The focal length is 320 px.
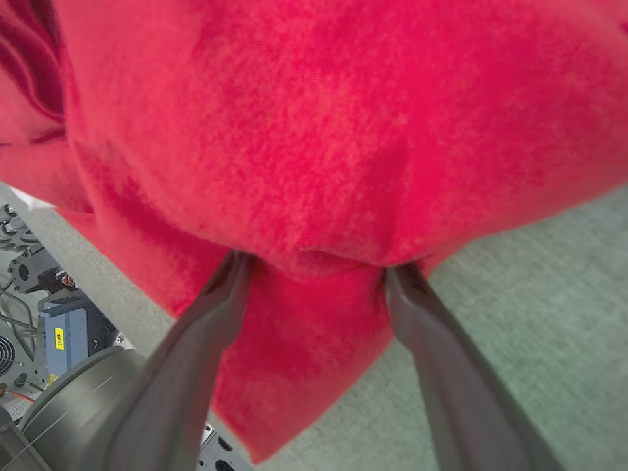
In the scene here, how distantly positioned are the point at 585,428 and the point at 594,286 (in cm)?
3.6

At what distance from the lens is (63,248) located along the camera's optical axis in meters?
0.15

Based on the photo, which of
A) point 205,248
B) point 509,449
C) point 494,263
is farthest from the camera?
point 205,248

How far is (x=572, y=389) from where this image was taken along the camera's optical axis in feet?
0.23

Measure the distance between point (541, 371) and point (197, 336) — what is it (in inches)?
3.08

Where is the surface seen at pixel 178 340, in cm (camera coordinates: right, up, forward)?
(-2.9, -2.3, 6.8)

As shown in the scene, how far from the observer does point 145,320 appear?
0.441 ft

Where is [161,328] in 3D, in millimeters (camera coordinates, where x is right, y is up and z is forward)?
(-63, -38, 130)

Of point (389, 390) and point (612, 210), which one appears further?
point (389, 390)

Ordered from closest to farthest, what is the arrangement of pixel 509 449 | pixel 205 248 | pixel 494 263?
pixel 509 449 → pixel 494 263 → pixel 205 248

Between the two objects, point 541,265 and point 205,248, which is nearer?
point 541,265

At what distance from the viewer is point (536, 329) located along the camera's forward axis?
0.230ft

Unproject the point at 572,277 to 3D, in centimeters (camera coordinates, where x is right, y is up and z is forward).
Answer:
(5.3, -0.9, 6.5)

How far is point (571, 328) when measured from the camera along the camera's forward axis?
6.7cm

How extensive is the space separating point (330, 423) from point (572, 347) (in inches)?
2.78

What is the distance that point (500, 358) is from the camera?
0.246ft

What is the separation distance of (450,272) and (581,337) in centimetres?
3.0

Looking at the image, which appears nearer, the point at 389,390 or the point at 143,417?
the point at 143,417

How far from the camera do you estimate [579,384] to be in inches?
2.73

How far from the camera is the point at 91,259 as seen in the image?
5.63 inches

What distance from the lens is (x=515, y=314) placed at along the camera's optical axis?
0.07m
